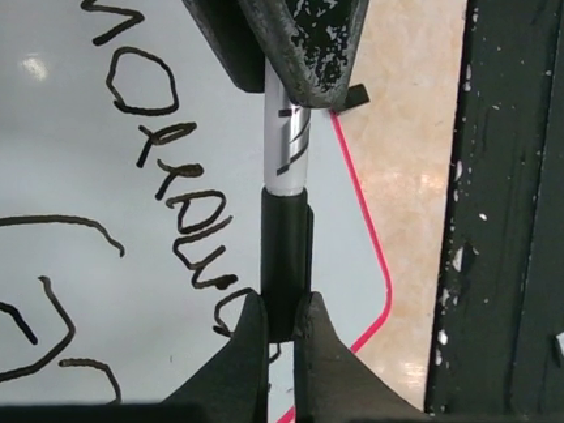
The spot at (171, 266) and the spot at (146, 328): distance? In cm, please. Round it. 3 centimetres
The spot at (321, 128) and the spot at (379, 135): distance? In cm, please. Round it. 6 centimetres
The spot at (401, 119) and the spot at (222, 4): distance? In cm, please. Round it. 31 centimetres
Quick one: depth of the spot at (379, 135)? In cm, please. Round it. 40 centimetres
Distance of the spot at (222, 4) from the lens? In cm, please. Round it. 10 centimetres
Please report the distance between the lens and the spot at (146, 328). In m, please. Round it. 0.24 metres
